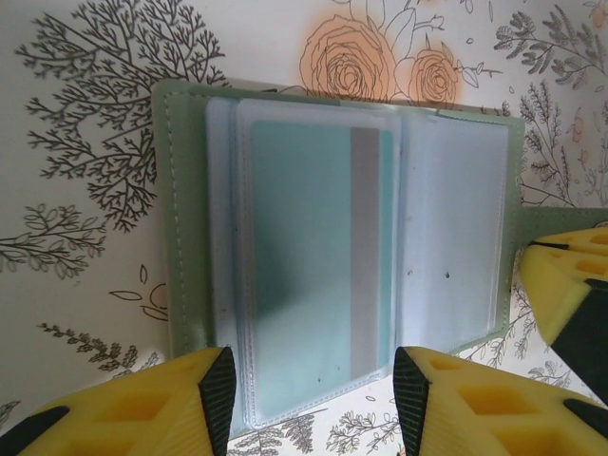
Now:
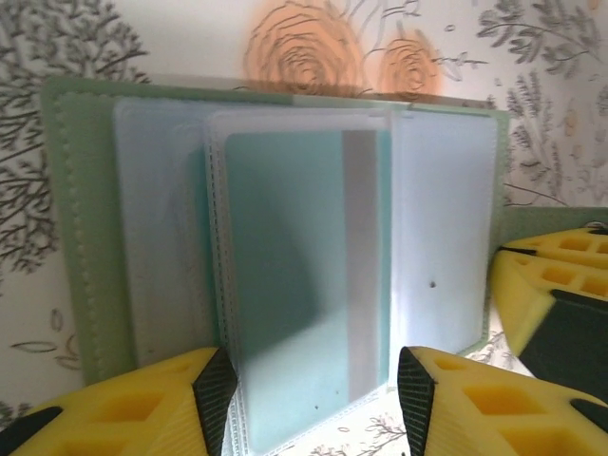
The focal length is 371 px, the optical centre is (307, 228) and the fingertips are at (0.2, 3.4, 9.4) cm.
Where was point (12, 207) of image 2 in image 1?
[117, 176]
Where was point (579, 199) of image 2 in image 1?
[586, 202]
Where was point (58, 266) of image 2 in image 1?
[147, 228]
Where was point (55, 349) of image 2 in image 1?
[140, 299]
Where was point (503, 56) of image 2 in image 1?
[517, 67]
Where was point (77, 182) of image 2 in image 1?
[176, 164]
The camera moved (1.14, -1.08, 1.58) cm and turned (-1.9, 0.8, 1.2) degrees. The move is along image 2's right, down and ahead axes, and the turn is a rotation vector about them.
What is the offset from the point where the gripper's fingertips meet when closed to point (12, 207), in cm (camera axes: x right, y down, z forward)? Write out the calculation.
Match in image 1: (117, 176)
Lens distortion: small
With the camera's turn undone = (117, 176) rotated by (1.9, -0.8, -1.2) degrees = (108, 167)
Parallax in x = 108 − 12 = 96 px
Pixels from centre = 108 − 307 = -199 px
Depth = (focal length × move right − pixels from centre × move ahead) ÷ parallax = (371 × 1.14 − (-199) × 1.58) ÷ 96 = (422.94 − (-314.42)) ÷ 96 = 737.36 ÷ 96 = 7.7 cm
Right of the camera = (x − centre x) × depth ÷ focal length = (12 − 307) × 7.7 ÷ 371 = -6.1 cm
Down from the camera = (y − centre y) × depth ÷ focal length = (207 − 228) × 7.7 ÷ 371 = -0.4 cm
From the fingertips = (right, down, depth) − fingertips = (-6.1, -0.4, 7.7) − (0.2, 3.4, 9.4) = (-6.3, -3.8, -1.7) cm
Between the fingers? no
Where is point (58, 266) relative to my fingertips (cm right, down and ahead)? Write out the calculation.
Match in image 1: (147, 228)
Lens distortion: small
With the camera's turn undone = (147, 228) rotated by (1.9, -0.8, -1.2) degrees = (141, 219)
Parallax in x = 141 − 58 = 83 px
Pixels from centre = 141 − 307 = -166 px
Depth = (focal length × move right − pixels from centre × move ahead) ÷ parallax = (371 × 1.14 − (-166) × 1.58) ÷ 83 = (422.94 − (-262.28)) ÷ 83 = 685.22 ÷ 83 = 8.3 cm
Right of the camera = (x − centre x) × depth ÷ focal length = (58 − 307) × 8.3 ÷ 371 = -5.6 cm
Down from the camera = (y − centre y) × depth ÷ focal length = (266 − 228) × 8.3 ÷ 371 = 0.9 cm
From the fingertips = (right, down, depth) − fingertips = (-5.6, 0.9, 8.3) − (0.2, 3.4, 9.4) = (-5.8, -2.5, -1.1) cm
Between the fingers? no
